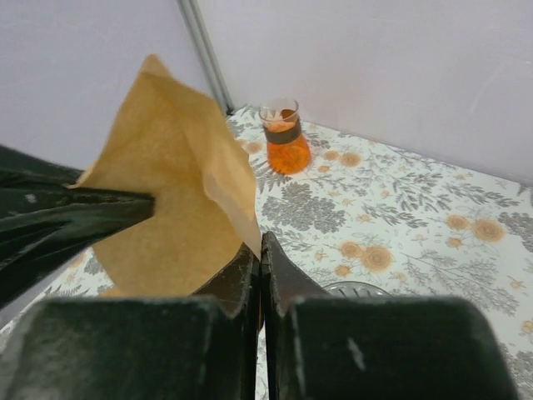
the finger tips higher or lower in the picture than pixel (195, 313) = higher
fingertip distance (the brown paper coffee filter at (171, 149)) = 55mm
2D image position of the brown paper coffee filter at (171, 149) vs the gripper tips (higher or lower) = higher
